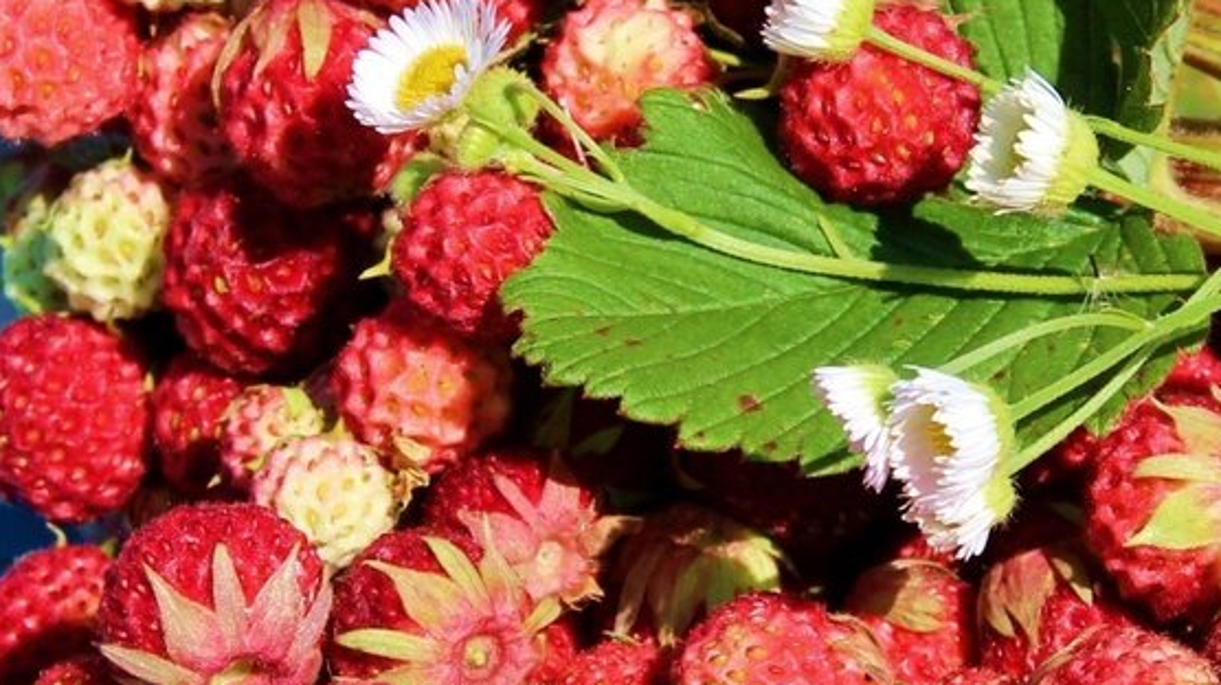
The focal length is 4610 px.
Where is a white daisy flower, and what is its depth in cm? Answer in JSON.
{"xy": [951, 457], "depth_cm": 27.9}
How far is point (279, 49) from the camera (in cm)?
30.1
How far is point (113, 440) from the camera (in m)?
0.32
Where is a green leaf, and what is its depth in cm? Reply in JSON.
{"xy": [824, 295], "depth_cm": 30.3}
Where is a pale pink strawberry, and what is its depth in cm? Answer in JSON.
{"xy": [1215, 503], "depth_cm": 30.0}
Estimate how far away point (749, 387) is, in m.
0.29
